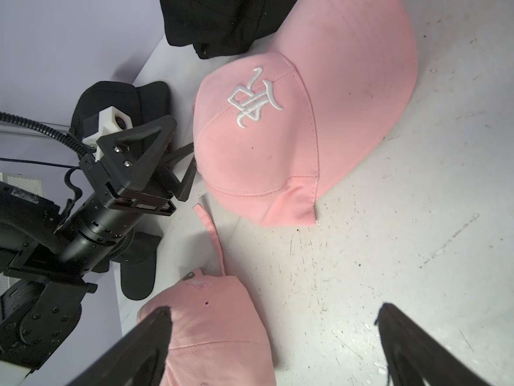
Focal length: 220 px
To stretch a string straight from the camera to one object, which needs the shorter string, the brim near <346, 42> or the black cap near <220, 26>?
the brim
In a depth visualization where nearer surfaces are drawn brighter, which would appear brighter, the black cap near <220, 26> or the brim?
the brim
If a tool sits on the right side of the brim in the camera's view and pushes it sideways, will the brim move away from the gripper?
no
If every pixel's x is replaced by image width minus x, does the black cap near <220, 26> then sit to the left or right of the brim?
right
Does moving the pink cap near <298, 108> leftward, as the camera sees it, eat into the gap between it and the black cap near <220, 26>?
yes
